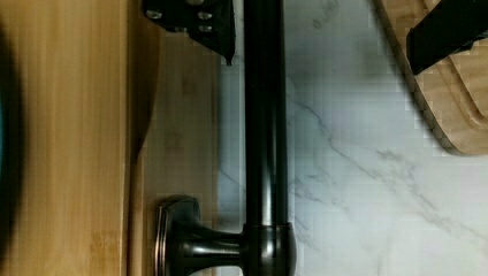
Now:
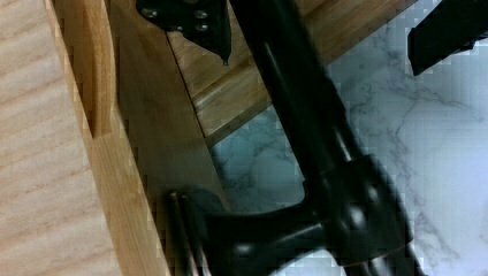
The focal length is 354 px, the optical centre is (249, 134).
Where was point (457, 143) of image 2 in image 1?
out of view
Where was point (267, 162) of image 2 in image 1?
out of view
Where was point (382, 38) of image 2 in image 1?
out of view
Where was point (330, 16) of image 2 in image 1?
out of view
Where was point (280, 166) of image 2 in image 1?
out of view
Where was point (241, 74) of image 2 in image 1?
out of view
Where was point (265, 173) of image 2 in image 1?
out of view
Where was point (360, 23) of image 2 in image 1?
out of view
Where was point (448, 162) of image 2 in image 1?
out of view
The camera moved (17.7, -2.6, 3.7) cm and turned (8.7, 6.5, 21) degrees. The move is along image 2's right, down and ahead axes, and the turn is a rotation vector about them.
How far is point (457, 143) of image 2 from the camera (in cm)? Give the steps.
Match in image 1: out of view, so can't triangulate
Depth ~ 18.9 cm
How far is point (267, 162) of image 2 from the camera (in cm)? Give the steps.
Match in image 1: out of view, so can't triangulate
Depth ~ 20.3 cm
